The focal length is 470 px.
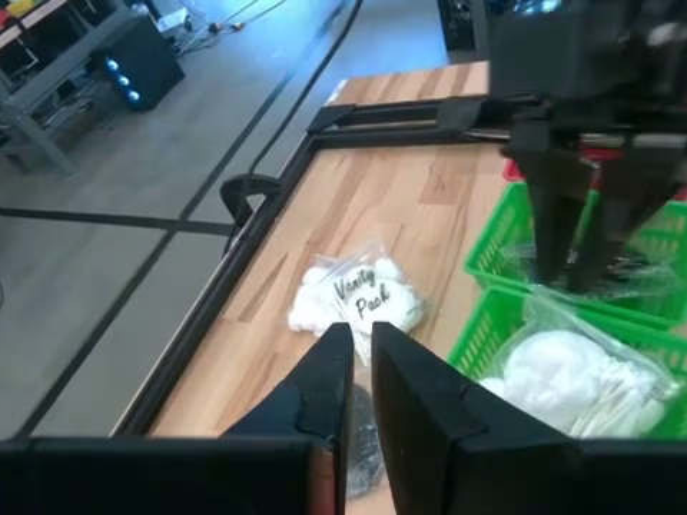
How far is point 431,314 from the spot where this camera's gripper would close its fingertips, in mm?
336

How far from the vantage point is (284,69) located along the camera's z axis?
308.0 cm

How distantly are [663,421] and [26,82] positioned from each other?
3.607 m

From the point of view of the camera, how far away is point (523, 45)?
0.605 ft

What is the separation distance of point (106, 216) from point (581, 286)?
2.759 m

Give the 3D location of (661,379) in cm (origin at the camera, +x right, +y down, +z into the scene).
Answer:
(18.9, 7.3, 28.1)

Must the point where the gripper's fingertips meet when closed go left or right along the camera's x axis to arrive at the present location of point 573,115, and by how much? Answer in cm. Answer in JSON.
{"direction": "right", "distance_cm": 10.4}

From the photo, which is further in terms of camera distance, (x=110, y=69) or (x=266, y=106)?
(x=110, y=69)

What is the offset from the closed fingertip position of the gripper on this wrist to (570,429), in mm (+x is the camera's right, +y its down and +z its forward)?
(125, 79, 159)

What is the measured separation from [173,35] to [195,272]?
2.835 meters

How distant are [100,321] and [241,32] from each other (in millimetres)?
2859

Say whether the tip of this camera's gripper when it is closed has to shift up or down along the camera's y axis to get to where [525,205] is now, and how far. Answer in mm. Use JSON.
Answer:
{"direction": "up", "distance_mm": 69}

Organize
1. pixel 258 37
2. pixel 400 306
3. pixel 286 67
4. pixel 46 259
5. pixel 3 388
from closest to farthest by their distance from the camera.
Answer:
pixel 400 306
pixel 3 388
pixel 46 259
pixel 286 67
pixel 258 37

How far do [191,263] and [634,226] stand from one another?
197.7 cm

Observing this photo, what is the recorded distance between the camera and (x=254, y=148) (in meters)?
2.517

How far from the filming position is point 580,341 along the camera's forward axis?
0.304 meters

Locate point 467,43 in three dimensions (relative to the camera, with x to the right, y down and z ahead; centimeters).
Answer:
(60.0, -104.3, 228.6)

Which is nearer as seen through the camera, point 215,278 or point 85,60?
point 215,278

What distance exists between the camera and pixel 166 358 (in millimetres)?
484

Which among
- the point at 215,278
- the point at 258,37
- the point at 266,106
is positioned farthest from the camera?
the point at 258,37

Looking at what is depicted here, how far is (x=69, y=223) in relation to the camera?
265.8cm

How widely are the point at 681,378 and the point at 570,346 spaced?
6.6cm

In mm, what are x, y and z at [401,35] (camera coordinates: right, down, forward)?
(346, -1344, 2816)

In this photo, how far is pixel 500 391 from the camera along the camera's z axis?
0.308 m

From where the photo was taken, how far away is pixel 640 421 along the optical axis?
269 mm

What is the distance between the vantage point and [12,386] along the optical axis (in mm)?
1875

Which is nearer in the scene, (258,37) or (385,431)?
(385,431)
